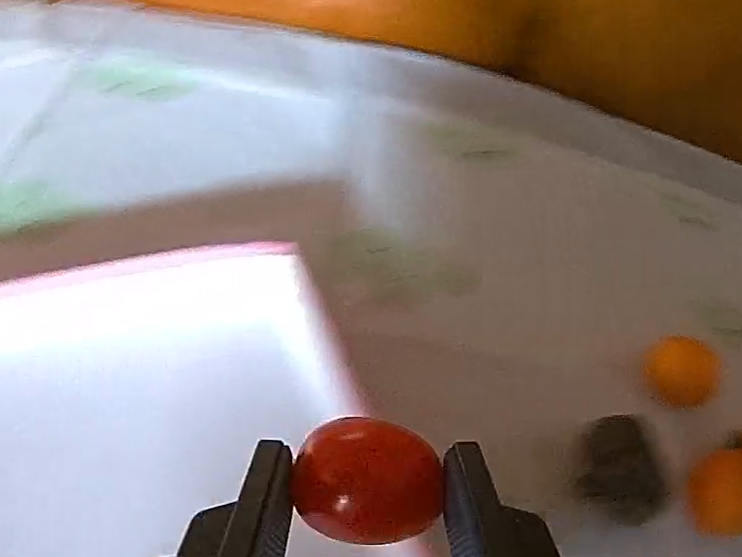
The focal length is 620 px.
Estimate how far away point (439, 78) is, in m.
0.402
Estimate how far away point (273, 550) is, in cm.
9.2
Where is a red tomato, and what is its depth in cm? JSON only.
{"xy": [366, 481], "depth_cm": 10.7}
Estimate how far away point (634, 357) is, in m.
0.290
